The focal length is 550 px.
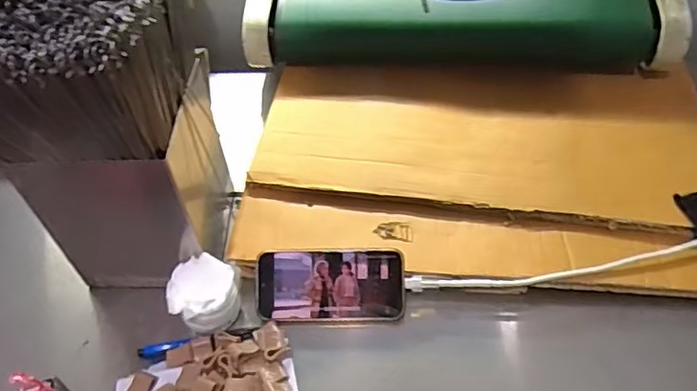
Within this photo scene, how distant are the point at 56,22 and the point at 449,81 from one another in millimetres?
588

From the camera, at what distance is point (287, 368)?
0.555 metres

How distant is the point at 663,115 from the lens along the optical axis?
74.6cm

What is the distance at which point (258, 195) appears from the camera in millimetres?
678

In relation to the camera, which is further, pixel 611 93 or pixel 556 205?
pixel 611 93

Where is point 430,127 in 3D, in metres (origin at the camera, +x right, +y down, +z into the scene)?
(0.101, -0.084, 0.685)

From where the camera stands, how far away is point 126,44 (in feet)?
1.318

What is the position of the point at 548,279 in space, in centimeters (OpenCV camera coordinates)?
(21.1, 8.9, 58.9)

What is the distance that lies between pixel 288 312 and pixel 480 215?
248mm

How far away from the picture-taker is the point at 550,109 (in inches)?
30.60

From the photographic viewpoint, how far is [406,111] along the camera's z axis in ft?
2.269

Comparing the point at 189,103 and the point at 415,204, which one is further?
the point at 415,204

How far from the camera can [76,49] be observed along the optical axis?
0.382 metres

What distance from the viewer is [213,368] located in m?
0.544

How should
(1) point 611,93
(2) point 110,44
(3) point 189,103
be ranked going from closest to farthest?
(2) point 110,44 < (3) point 189,103 < (1) point 611,93

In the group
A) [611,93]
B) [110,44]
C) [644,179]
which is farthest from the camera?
[611,93]

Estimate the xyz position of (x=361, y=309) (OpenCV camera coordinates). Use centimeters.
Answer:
(1.4, 12.2, 59.4)

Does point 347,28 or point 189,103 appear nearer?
point 189,103

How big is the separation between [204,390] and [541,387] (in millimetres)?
336

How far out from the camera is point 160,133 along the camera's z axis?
480 millimetres

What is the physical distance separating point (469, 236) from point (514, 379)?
15.7 centimetres

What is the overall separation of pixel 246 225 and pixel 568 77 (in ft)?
1.707

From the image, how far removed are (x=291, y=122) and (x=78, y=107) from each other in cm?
31.0
